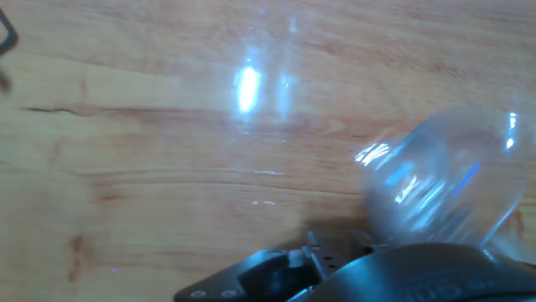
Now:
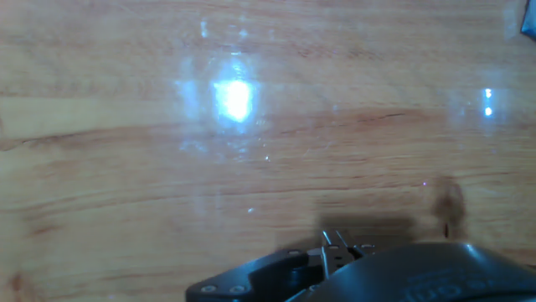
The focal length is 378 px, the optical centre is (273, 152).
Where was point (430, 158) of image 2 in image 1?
[498, 182]
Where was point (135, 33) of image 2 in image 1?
[225, 20]
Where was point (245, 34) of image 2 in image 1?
[331, 35]
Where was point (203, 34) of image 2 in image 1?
[291, 30]
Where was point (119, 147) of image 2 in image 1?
[194, 128]
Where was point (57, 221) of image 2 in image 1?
[124, 190]
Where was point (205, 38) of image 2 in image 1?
[292, 33]
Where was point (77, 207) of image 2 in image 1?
[146, 180]
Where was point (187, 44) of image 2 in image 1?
[273, 37]
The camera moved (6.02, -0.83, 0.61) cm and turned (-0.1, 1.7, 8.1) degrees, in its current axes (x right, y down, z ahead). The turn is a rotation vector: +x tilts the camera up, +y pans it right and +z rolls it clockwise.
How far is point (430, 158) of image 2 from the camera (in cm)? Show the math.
Same point in image 1: (498, 182)
Lens distortion: small
Corrected for the turn = (498, 182) rotated by (0.1, -1.7, -8.1) degrees = (485, 150)
Parallax in x = 485 − 430 = 55 px
Pixels from centre = 485 − 273 = 212 px
Depth = (focal length × move right − pixels from centre × move ahead) / parallax = (378 × 6.02 − 212 × 0.61) / 55 = (2275.56 − 129.32) / 55 = 2146.24 / 55 = 39.0 cm
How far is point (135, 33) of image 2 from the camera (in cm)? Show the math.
Same point in image 1: (225, 20)
Lens distortion: small
Corrected for the turn = (225, 20) rotated by (0.1, -1.7, -8.1) degrees = (195, 28)
Parallax in x = 195 − 135 = 60 px
Pixels from centre = 195 − 273 = -78 px
Depth = (focal length × move right − pixels from centre × move ahead) / parallax = (378 × 6.02 − (-78) × 0.61) / 60 = (2275.56 − (-47.58)) / 60 = 2323.14 / 60 = 38.7 cm
